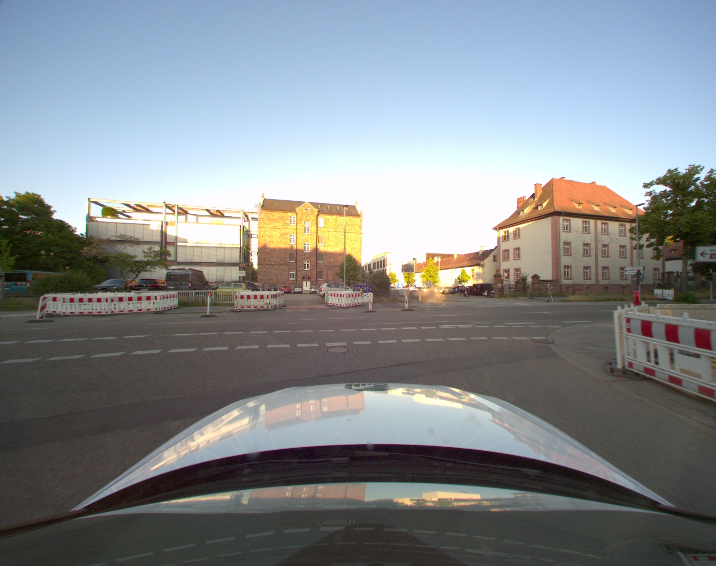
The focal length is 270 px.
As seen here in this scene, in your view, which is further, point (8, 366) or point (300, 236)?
point (300, 236)

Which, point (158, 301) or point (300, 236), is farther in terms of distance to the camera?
point (300, 236)

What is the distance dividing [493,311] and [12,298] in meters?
30.3

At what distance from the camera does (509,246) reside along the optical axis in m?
45.1

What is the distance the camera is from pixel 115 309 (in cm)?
1477

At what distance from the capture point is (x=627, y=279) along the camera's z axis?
4065 centimetres

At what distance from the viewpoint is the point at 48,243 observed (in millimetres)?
38172

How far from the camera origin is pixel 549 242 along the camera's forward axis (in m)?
38.2

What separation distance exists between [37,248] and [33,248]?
37cm

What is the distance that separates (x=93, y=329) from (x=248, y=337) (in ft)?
20.3

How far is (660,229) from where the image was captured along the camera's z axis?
24.4m

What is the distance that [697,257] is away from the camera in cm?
1209

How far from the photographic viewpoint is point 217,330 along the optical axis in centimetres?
839

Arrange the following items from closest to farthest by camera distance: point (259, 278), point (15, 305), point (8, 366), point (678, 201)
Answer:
point (8, 366), point (15, 305), point (678, 201), point (259, 278)

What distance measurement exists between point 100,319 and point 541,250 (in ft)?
156

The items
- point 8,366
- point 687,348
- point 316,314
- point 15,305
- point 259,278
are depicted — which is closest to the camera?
point 687,348

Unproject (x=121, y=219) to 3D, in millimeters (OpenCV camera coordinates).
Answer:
(-44694, -11310, 49574)

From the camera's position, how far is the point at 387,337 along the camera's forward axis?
7.38m

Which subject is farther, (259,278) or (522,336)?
(259,278)

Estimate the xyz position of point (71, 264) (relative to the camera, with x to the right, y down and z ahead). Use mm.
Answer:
(-44676, -2574, 41079)

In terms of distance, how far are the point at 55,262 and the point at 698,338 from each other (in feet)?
194

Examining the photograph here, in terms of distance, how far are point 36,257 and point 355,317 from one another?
5368 cm

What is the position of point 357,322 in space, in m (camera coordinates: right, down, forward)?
(-0.22, 1.61, 10.80)
